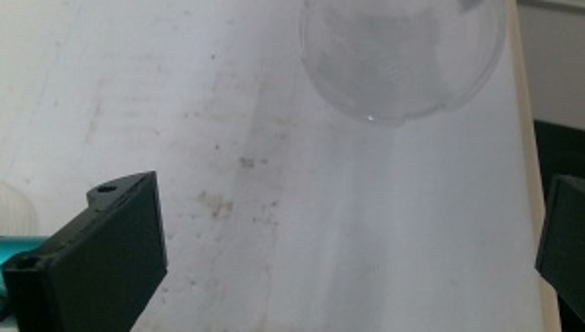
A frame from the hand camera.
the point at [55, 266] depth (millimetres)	67
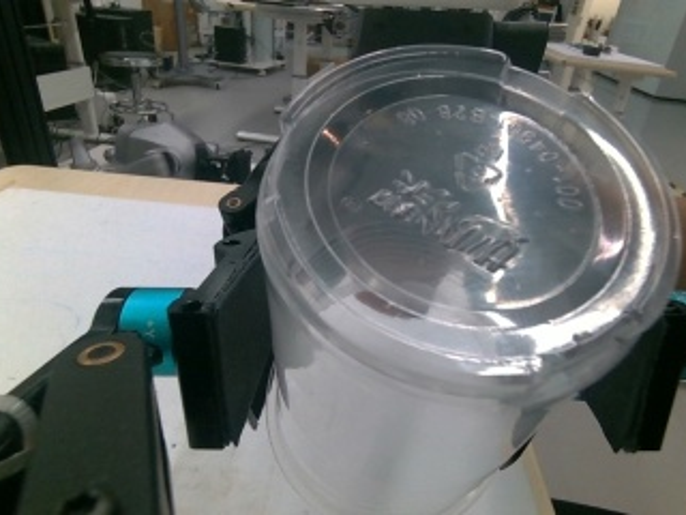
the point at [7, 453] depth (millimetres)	63
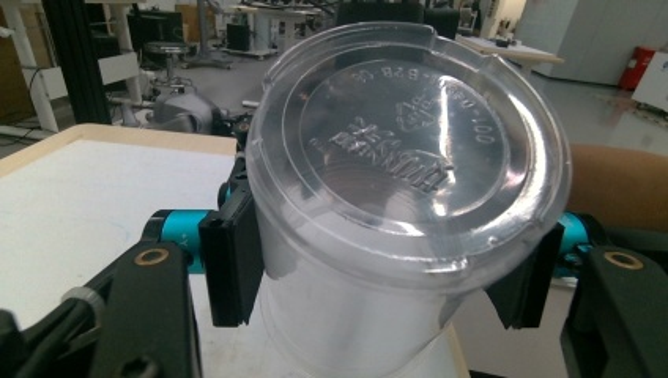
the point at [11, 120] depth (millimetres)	2063
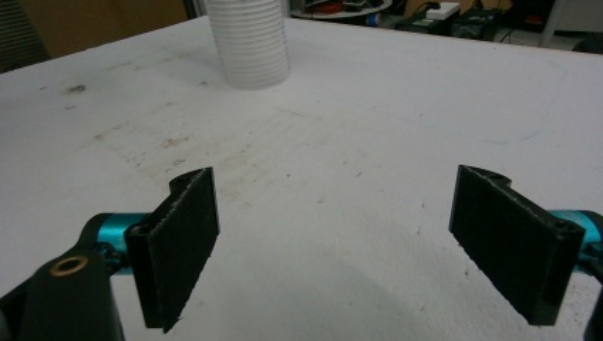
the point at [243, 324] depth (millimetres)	126
